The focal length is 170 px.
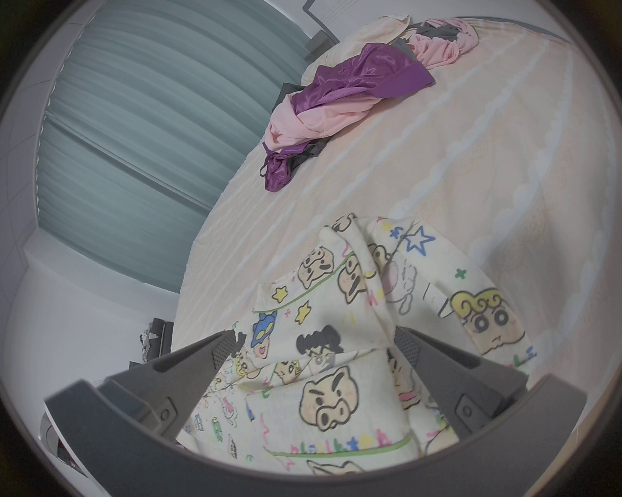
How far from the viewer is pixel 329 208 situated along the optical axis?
0.703ft

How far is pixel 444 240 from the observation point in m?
0.108

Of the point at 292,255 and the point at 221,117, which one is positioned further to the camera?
the point at 221,117

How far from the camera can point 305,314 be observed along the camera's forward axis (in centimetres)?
15.5

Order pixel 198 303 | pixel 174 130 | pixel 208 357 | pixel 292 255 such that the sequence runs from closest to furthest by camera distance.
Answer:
1. pixel 208 357
2. pixel 292 255
3. pixel 198 303
4. pixel 174 130

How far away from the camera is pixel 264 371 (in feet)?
0.553

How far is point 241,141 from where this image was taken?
1.211m

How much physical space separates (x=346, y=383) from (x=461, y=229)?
0.135 meters

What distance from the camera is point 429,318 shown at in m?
0.096

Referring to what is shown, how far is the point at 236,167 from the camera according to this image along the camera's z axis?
134.1cm

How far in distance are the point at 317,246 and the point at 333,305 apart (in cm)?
7.7

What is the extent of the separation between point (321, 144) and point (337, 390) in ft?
1.144

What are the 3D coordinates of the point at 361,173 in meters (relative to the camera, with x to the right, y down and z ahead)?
(0.064, -0.095, 0.199)

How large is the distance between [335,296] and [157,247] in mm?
2241

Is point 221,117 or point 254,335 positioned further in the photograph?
point 221,117

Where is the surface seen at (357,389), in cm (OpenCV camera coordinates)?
(2.8, 8.4, 8.1)

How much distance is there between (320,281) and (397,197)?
0.371 ft

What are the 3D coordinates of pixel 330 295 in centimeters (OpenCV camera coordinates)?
(1.7, 4.1, 14.4)

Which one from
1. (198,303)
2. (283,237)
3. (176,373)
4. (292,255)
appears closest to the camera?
(176,373)

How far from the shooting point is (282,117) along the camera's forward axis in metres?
0.271

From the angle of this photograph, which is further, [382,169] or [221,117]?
[221,117]

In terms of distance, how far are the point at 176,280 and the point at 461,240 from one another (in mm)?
2665

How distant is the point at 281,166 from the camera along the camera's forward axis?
1.046ft
